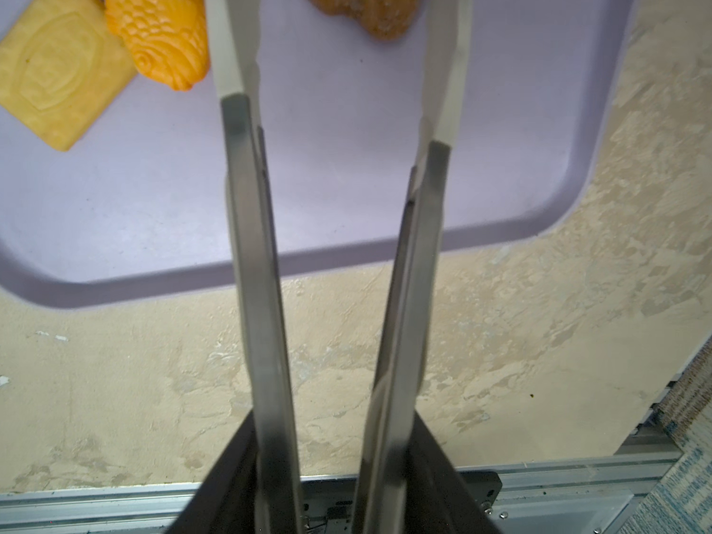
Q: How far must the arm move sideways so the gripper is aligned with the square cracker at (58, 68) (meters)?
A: left 0.11
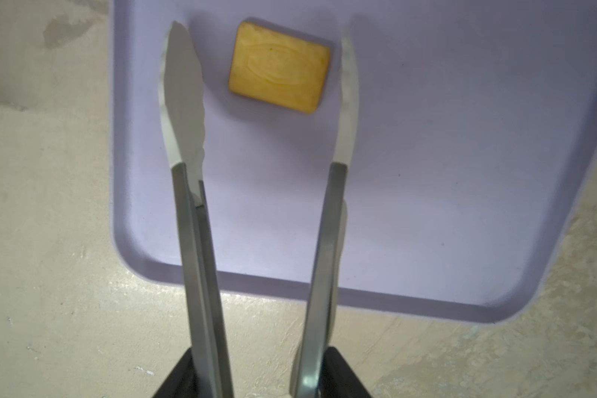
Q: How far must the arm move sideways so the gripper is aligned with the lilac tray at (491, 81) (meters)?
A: right 0.15
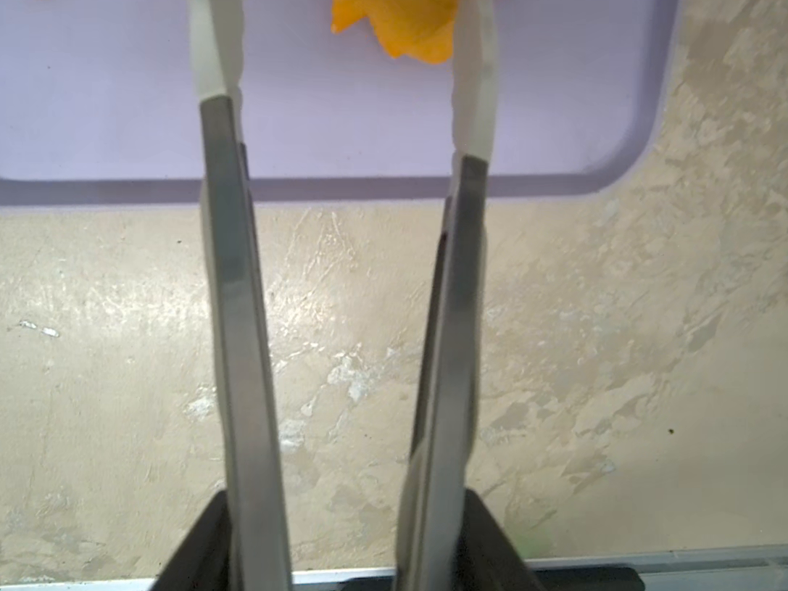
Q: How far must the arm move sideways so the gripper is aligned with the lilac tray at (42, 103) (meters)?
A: left 0.12
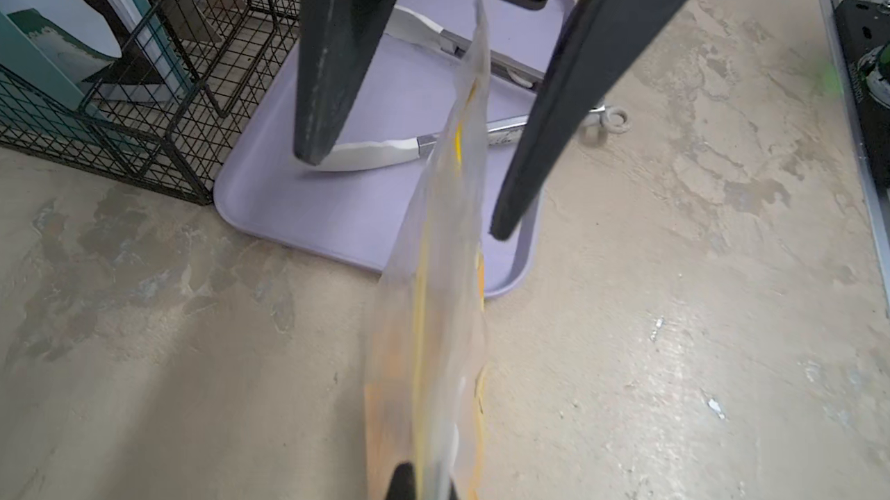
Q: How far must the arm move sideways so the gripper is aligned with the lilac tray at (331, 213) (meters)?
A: left 0.07
